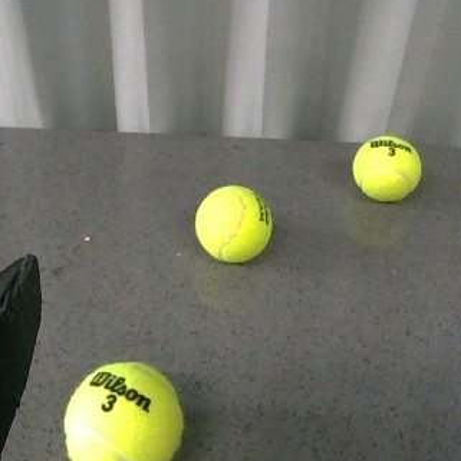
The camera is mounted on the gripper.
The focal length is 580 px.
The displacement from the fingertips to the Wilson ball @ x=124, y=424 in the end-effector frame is 0.059 m left, 0.207 m down and 0.117 m forward.
